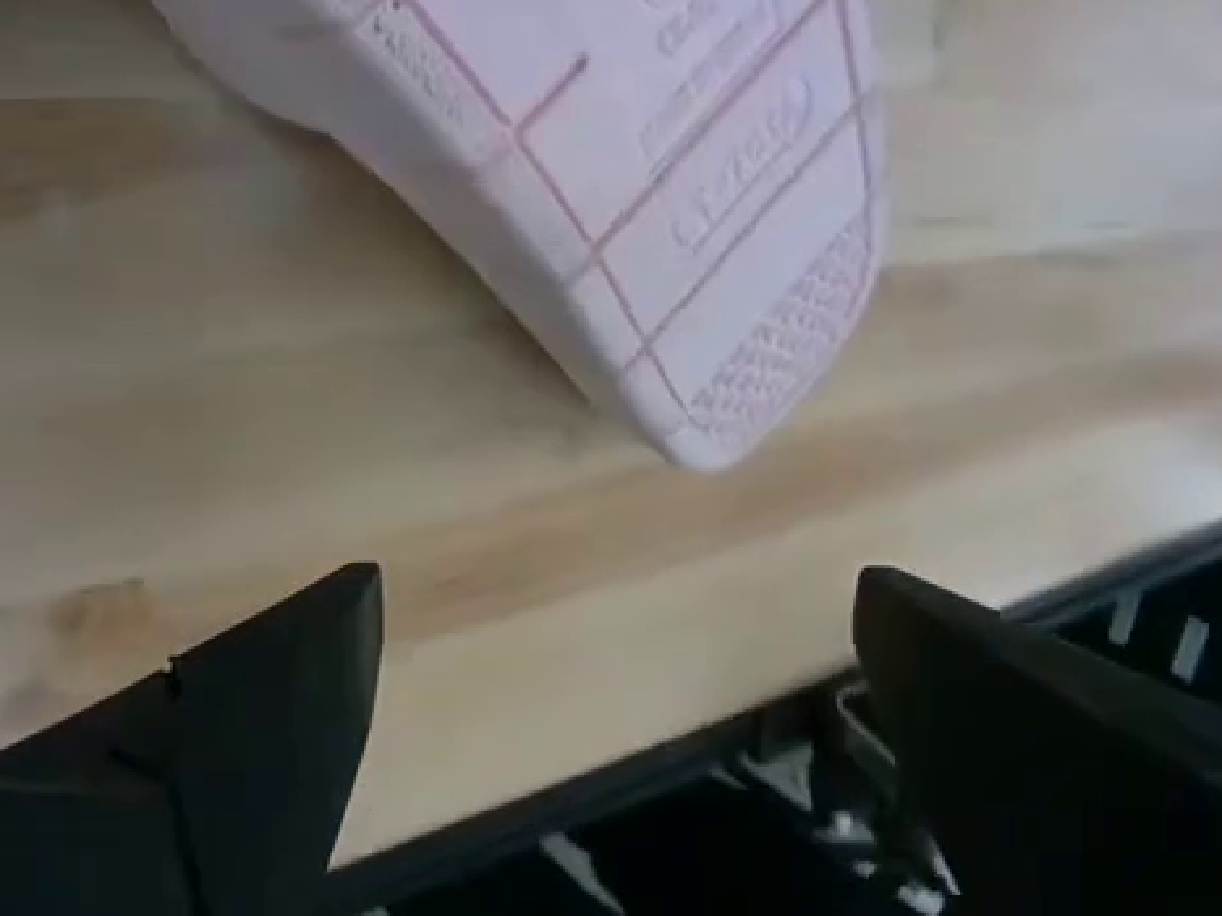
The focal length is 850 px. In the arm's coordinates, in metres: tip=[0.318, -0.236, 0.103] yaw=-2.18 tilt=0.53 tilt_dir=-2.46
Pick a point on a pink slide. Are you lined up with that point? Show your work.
Pink slide: at (618, 121)
Spot straight below the gripper: (397, 382)
Gap right in the image ≈ 0.027 m
Gap up in the image ≈ 0.052 m
Image right, in the arm's axes = (cos(yaw), sin(yaw)) = (cos(-2.18), sin(-2.18)) = (-0.572, -0.820)
Image up, in the arm's axes = (-sin(yaw), cos(yaw)) = (0.820, -0.572)
Move = gap right × image right + gap up × image up = 0.027 × (-0.572, -0.820) + 0.052 × (0.820, -0.572) = (0.027, -0.052) m
Target = tip + move = (0.318, -0.236) + (0.027, -0.052) = (0.345, -0.288) m
Length of the move = √(0.027² + (-0.052)²) = 0.059 m
Lined up (within 0.02 m)? 0.059 ≥ 0.02, so no
